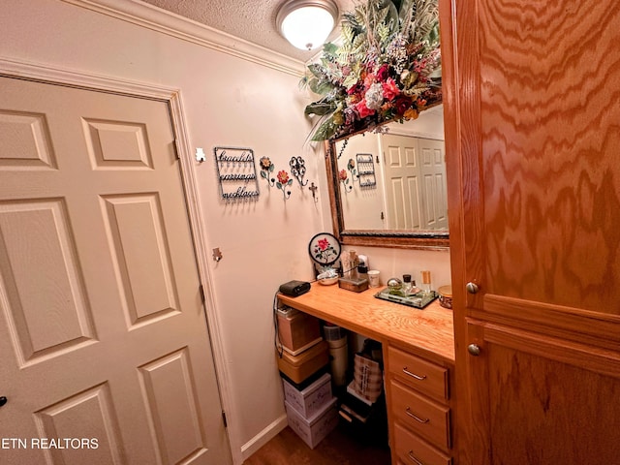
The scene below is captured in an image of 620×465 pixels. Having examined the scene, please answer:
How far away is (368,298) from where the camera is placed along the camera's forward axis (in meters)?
1.48

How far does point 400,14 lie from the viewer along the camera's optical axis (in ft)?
3.95

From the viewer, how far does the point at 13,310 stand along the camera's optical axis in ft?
2.96

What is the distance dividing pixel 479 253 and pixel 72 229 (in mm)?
1470

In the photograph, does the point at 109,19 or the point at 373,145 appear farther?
the point at 373,145

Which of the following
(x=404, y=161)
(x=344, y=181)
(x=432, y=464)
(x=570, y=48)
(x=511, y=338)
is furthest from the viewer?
(x=344, y=181)

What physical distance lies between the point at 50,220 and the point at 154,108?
0.64 m

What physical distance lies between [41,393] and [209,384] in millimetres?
678

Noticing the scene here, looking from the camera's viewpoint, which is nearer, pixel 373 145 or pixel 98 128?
pixel 98 128

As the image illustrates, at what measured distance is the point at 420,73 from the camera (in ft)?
3.93

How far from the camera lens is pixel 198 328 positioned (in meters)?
1.34

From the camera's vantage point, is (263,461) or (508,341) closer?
(508,341)

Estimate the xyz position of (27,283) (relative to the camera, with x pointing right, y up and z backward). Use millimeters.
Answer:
(-1046, -188, -922)

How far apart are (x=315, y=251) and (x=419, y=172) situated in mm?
869

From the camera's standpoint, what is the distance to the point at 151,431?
1.20 metres

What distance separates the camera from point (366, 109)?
1.38 metres

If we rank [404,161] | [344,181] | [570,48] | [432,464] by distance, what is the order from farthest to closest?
[344,181] → [404,161] → [432,464] → [570,48]

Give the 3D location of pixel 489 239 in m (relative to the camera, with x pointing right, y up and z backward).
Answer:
(0.49, -0.02, -0.68)

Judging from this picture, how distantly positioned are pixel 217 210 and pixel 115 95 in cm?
65

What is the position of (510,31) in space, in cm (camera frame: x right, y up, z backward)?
(47, 48, -59)

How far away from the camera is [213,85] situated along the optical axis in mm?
1372

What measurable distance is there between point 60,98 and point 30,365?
3.37ft

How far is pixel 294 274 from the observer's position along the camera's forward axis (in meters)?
1.78
